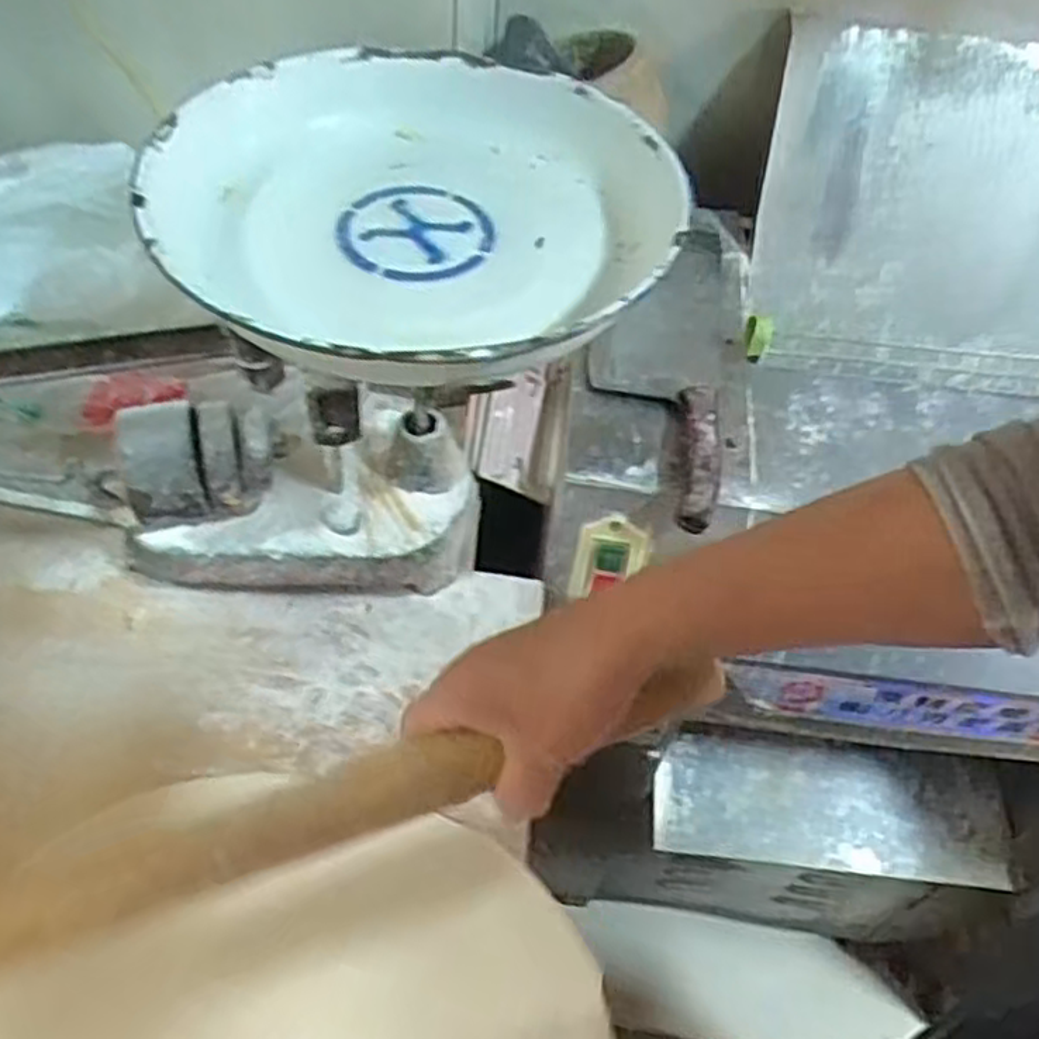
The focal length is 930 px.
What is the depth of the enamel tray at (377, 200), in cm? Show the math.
Edge pixels: (131, 203), (689, 228)
Real size ≈ 29.0 cm
Size in the image = √((689 − 131)² + (228 − 203)²) = 559 px
Distance from the camera = focal length × real size / size in the image = 930 × 29.0 / 559 = 48.2 cm
